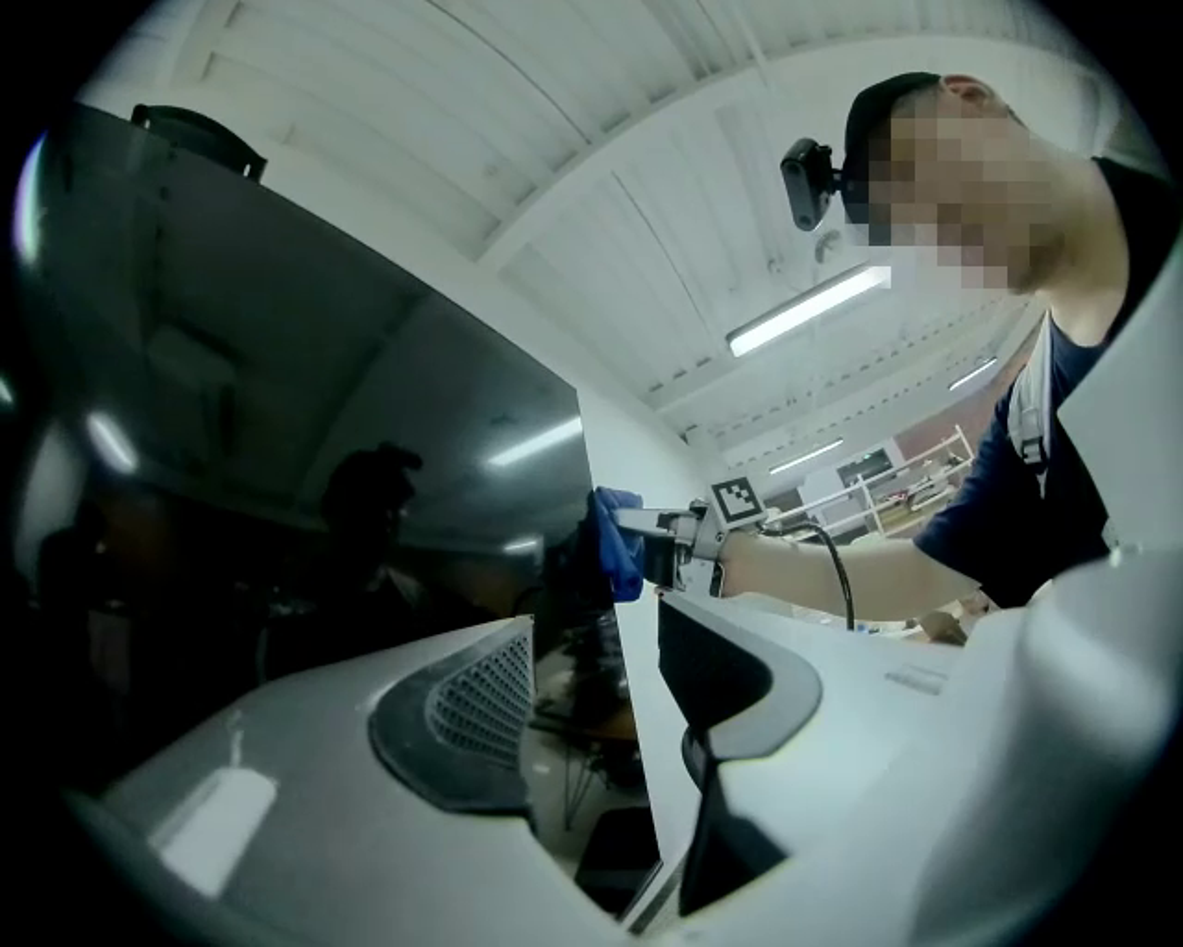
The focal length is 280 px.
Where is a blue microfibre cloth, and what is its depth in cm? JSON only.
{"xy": [621, 553], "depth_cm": 30.8}
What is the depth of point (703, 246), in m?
1.229
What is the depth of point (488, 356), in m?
0.279
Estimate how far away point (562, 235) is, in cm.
111.2
